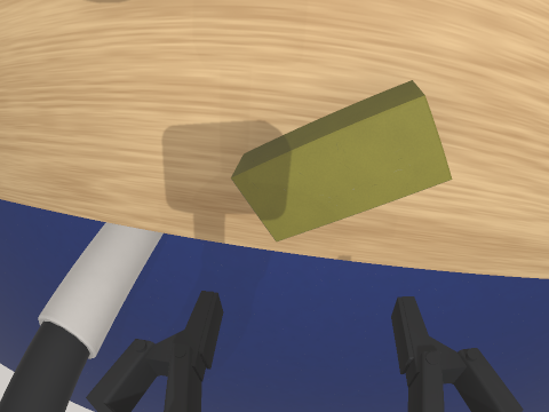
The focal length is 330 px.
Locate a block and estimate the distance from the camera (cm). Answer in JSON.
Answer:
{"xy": [344, 163], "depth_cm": 14.1}

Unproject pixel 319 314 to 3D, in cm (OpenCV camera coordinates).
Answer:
(17.5, 43.1, 127.1)

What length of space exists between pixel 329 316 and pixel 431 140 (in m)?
1.25

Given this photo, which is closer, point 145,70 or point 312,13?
point 312,13

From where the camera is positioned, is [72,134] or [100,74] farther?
[72,134]

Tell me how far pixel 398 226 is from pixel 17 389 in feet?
1.30

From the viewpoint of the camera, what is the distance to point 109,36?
0.15 metres

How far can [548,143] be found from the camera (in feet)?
0.46

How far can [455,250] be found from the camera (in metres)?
0.19

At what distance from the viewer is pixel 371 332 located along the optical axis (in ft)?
4.28

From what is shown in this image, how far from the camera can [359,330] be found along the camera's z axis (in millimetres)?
1303

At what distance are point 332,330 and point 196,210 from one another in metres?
1.27

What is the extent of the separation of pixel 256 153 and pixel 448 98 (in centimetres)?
10.0

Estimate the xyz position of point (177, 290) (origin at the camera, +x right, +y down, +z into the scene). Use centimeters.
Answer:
(-40.8, 34.9, 133.0)

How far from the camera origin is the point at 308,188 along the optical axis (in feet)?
0.50

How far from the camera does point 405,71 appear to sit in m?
0.14

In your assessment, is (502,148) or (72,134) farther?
(72,134)

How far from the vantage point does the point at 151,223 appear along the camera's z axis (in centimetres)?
22.1
